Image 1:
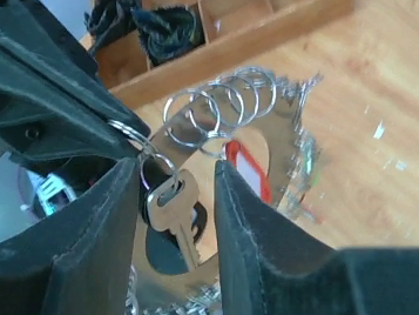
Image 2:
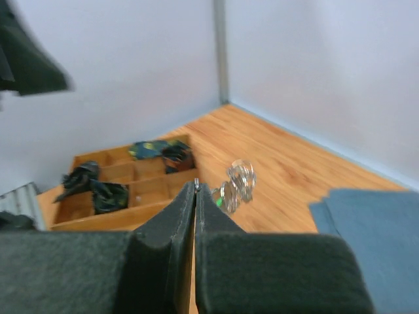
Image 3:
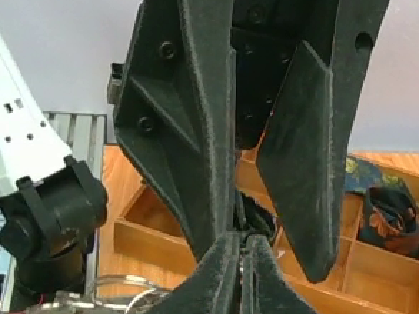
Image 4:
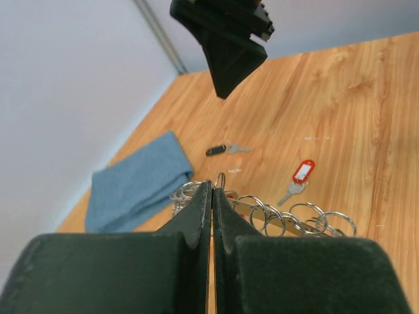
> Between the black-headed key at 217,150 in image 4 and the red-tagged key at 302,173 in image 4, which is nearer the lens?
the red-tagged key
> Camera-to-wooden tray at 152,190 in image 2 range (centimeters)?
65.3 cm
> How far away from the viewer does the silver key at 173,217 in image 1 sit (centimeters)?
18.9 cm
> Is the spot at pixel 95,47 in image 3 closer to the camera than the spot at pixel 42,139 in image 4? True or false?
false
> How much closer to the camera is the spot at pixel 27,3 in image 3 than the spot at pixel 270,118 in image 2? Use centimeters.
13.8 cm
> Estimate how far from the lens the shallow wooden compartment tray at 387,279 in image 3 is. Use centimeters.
64.0 cm
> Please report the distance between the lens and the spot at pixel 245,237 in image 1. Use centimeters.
8.6 cm
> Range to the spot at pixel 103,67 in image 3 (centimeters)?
80.5 cm
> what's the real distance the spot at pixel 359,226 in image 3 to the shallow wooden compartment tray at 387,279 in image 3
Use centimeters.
7.0 cm
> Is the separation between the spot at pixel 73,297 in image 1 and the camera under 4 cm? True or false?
false
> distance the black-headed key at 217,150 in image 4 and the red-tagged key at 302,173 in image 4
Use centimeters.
19.1 cm
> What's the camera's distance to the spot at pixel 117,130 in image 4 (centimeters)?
76.4 cm
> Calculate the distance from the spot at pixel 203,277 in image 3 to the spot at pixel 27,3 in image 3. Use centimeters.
70.5 cm
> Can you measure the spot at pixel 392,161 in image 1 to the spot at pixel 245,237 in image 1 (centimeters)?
39.9 cm
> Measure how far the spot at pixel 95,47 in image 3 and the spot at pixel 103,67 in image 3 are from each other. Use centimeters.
3.2 cm
